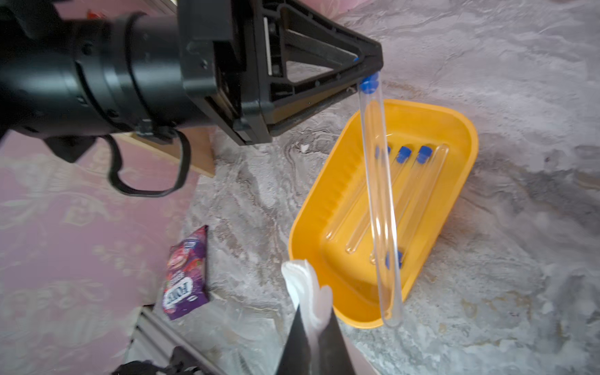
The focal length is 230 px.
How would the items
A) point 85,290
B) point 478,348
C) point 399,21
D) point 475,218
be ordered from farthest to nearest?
point 85,290 → point 399,21 → point 475,218 → point 478,348

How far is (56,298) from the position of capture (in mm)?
522

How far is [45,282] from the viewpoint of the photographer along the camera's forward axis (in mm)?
509

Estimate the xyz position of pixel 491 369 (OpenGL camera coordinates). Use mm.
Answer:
(180, -158, -210)

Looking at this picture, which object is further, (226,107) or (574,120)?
(574,120)

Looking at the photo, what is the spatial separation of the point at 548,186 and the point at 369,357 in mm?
260

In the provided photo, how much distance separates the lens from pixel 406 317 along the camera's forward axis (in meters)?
0.264

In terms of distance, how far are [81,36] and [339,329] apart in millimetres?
166

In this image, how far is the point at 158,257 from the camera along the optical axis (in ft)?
2.174

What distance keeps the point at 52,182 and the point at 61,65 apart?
57.2 centimetres

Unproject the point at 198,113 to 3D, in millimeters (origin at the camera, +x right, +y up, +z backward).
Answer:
(-55, 38, -129)

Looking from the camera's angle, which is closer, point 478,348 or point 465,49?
point 478,348

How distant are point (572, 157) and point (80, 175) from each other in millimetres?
830

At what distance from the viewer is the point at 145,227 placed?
0.637 metres

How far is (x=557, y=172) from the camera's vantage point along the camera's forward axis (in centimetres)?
22.1

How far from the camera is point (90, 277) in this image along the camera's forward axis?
1.836ft

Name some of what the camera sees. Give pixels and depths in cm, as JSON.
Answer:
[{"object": "purple packet", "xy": [185, 268], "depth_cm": 51.5}, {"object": "tray", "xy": [459, 129], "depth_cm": 24.5}]

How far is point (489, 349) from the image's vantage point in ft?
0.703
